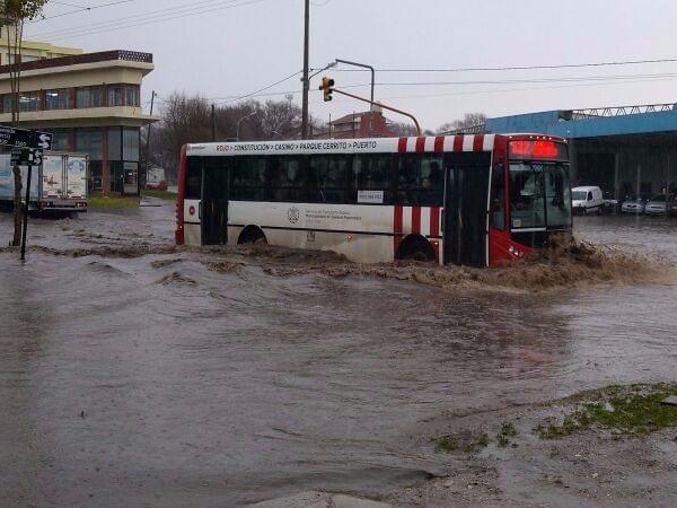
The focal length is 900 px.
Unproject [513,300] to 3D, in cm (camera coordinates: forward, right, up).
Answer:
(1534, 300, -80)

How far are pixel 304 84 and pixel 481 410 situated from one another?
2770 cm

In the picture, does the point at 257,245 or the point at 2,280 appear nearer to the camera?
the point at 2,280

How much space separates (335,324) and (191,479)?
6746 millimetres

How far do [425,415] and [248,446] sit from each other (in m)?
1.70

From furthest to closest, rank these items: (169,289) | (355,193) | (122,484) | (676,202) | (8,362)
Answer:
(676,202)
(355,193)
(169,289)
(8,362)
(122,484)

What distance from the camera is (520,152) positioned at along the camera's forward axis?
674 inches

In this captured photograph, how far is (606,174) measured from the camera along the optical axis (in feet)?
231

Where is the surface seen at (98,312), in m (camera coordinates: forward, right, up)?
(13.32, -3.51, -0.85)

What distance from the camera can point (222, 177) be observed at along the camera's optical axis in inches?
890

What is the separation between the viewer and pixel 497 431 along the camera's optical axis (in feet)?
23.3

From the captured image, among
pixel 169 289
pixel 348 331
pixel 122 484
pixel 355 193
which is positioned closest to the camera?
pixel 122 484

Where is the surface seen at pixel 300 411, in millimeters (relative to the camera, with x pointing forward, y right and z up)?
(7946, -332, -1384)

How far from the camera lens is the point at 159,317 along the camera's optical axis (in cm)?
1290

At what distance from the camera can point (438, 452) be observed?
6.65 meters

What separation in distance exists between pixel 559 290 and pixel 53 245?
15182 mm

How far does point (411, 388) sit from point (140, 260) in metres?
12.4

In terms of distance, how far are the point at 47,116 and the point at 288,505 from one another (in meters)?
74.0

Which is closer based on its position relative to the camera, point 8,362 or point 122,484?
point 122,484

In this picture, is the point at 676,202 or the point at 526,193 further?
the point at 676,202

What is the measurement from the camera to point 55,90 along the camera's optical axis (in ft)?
242

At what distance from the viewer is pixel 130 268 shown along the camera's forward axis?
60.5 ft

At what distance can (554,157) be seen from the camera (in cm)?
1776
